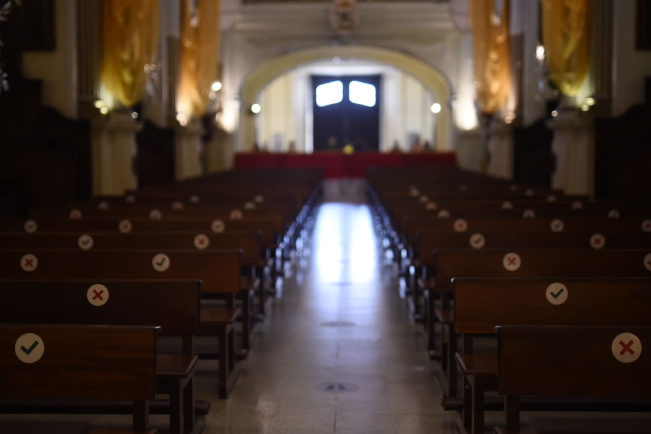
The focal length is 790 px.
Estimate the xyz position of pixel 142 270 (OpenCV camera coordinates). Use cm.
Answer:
(-88, 26, 379)

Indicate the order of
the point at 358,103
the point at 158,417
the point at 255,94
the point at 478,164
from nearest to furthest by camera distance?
the point at 158,417 → the point at 478,164 → the point at 255,94 → the point at 358,103

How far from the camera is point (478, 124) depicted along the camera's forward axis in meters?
19.7

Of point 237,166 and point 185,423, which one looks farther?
point 237,166

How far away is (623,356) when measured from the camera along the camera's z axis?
7.45 feet

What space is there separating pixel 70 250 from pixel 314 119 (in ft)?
90.1

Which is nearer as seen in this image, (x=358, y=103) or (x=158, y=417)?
(x=158, y=417)

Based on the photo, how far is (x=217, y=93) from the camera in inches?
719

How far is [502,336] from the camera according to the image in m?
2.27

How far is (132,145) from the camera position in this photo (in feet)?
34.3

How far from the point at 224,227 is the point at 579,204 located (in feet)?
9.60

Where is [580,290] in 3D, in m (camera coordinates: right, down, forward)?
(0.94, 0.27, 2.94)

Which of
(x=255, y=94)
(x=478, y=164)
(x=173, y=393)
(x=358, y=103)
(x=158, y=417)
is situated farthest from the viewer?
(x=358, y=103)

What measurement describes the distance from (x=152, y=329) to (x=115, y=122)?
8.05 m

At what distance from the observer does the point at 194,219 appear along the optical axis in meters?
5.59

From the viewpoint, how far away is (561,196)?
25.5ft

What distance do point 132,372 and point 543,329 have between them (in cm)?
119

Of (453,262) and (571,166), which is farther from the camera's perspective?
(571,166)

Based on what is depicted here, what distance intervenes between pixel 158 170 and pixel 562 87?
274 inches

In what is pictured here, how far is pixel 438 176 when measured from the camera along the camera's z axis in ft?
43.7

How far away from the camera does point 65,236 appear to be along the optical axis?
4.47 meters

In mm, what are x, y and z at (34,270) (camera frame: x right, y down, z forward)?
(-1392, 257, 3769)

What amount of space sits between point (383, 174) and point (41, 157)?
7.45 m
